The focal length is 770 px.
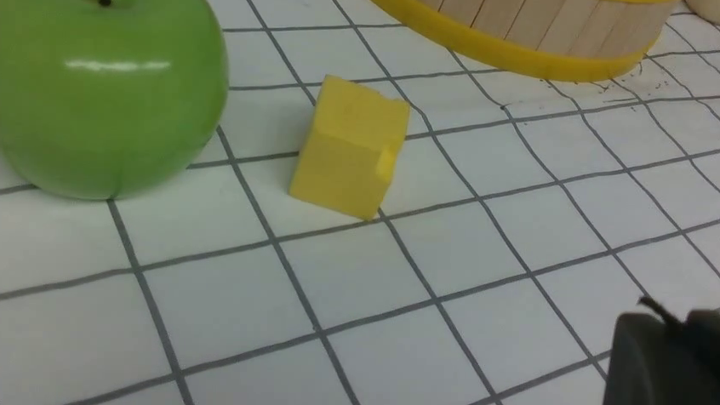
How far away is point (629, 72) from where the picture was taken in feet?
1.403

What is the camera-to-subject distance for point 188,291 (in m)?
0.243

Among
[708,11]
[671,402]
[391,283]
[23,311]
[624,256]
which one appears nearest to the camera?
[671,402]

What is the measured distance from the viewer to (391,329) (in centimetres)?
25.8

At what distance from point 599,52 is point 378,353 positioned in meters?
0.223

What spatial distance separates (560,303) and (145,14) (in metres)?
0.179

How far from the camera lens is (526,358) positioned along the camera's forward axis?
0.881ft

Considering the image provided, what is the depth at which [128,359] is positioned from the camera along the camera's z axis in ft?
0.728

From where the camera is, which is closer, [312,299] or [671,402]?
[671,402]

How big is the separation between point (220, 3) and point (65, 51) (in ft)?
0.485

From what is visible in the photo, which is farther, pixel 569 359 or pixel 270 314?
pixel 569 359

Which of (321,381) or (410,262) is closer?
(321,381)

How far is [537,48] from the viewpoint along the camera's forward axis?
378mm

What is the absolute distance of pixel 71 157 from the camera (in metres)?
0.226

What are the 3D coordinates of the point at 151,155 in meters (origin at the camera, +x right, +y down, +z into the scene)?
(-0.063, -0.014, 0.234)

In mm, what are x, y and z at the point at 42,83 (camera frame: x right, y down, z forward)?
(-87, -33, 212)

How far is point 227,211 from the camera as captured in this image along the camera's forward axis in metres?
0.270

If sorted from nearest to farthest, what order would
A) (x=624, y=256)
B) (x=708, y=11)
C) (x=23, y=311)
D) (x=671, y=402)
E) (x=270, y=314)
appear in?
(x=671, y=402) → (x=23, y=311) → (x=270, y=314) → (x=624, y=256) → (x=708, y=11)

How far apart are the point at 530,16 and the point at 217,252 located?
0.199 meters

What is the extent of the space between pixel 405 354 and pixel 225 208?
0.262 ft

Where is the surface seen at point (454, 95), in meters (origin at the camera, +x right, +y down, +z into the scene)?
(0.044, -0.050, 0.359)

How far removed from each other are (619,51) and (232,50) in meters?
0.204

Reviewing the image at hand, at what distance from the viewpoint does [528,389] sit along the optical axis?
26.0cm
